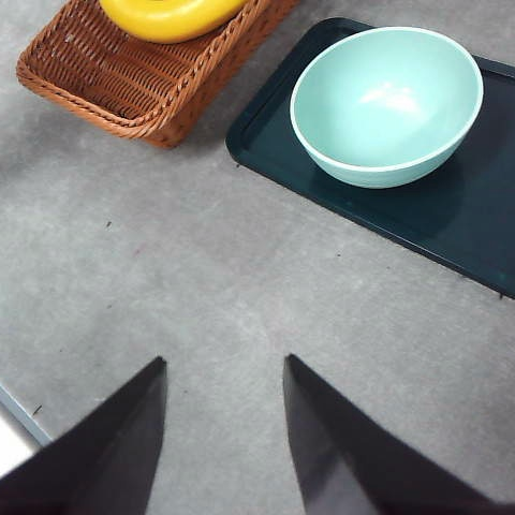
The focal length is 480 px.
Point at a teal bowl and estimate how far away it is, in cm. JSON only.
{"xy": [387, 102], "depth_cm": 37.2}
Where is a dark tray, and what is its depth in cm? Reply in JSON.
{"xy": [480, 215], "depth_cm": 32.4}
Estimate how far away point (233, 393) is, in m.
0.32
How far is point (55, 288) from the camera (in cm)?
40.5
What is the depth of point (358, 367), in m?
0.31
